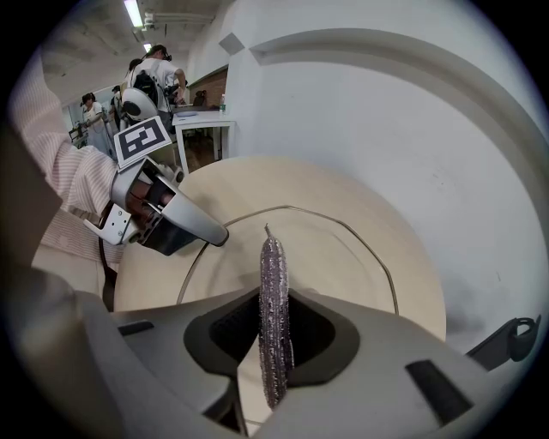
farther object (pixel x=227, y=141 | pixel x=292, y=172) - pixel x=227, y=141
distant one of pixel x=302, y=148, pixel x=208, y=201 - pixel x=302, y=148
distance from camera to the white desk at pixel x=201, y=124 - 918 millimetres
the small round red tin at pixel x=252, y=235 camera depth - not visible
